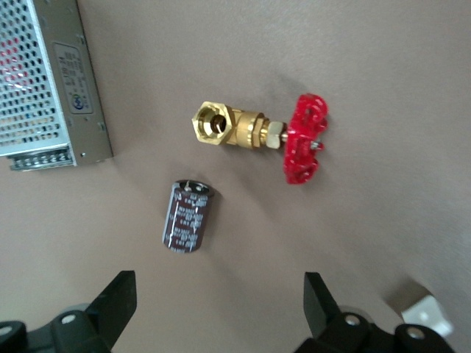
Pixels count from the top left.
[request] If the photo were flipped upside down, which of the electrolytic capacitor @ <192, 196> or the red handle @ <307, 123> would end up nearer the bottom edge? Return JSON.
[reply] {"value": "the red handle"}
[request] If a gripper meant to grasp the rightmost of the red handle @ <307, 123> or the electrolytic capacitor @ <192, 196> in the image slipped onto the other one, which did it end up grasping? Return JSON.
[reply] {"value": "the electrolytic capacitor"}
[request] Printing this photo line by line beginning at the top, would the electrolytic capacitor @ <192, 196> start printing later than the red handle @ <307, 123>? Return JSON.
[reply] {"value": "yes"}
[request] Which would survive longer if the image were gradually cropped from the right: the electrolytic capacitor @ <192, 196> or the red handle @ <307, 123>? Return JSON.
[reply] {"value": "the electrolytic capacitor"}
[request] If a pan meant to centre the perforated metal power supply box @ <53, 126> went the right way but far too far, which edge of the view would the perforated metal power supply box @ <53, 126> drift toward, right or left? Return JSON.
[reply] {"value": "right"}
